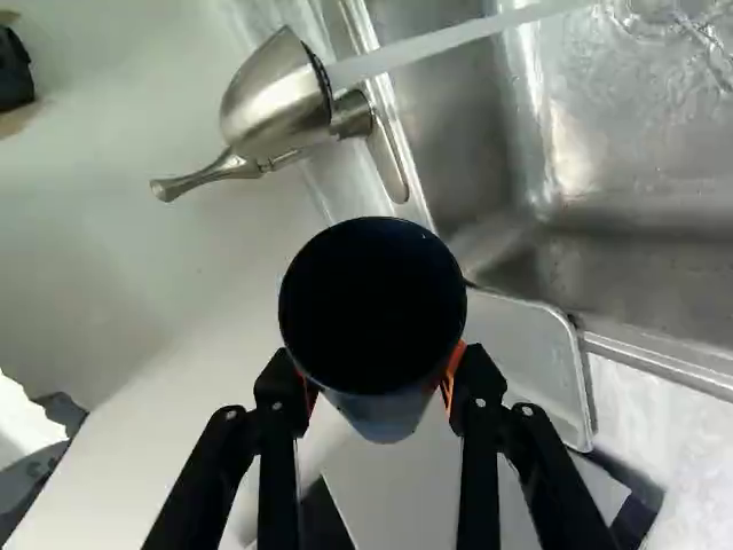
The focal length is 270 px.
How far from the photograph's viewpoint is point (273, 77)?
0.130 metres

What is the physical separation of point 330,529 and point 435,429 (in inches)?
8.56

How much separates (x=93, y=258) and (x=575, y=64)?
0.653 m

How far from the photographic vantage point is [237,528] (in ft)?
1.590

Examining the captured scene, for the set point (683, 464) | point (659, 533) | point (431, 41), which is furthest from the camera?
point (659, 533)

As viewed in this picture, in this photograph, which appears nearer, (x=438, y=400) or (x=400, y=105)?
(x=400, y=105)

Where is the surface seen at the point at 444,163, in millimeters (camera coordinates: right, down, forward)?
(93, -172, 383)

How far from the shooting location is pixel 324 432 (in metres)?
0.568

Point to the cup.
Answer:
(371, 304)

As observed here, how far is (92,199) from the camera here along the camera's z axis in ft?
1.082

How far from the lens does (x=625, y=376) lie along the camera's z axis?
27.2 cm

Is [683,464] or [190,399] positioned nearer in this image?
[683,464]

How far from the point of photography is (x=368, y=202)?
1.575 feet

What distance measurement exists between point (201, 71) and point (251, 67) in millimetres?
334

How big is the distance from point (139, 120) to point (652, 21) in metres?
0.595

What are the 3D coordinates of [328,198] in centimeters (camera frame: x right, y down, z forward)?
(-8.3, -14.4, 45.1)

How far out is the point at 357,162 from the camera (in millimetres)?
454

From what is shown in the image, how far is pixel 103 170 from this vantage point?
0.330 m
